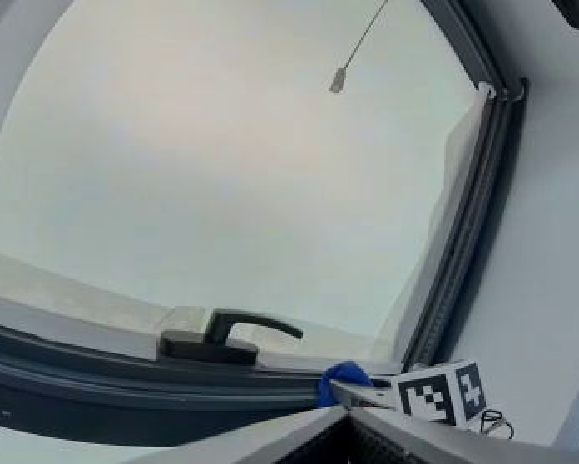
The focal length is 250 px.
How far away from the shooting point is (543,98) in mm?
423

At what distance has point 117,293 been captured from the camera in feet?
0.84

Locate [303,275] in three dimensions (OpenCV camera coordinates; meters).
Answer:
(0.019, 0.061, 0.356)

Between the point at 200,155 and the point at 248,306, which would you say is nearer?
the point at 200,155

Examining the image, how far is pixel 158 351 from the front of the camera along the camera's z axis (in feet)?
0.82

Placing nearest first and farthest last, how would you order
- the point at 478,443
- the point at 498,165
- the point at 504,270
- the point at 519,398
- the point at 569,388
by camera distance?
1. the point at 478,443
2. the point at 569,388
3. the point at 519,398
4. the point at 504,270
5. the point at 498,165

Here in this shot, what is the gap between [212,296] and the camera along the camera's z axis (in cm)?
30.4

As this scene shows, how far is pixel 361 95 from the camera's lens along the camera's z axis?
0.36 metres

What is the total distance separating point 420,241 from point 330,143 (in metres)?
0.27

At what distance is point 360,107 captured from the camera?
36.5cm

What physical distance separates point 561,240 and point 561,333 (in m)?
0.18

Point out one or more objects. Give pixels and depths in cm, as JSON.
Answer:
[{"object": "cloth", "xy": [351, 373], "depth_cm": 29.6}]

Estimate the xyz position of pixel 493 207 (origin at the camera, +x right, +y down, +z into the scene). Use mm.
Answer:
(435, -73, 442)

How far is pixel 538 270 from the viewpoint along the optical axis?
1.066 ft

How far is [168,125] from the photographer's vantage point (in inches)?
10.51

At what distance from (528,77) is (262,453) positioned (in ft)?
2.99

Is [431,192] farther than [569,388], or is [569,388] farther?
[431,192]

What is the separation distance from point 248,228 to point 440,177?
40.3 cm
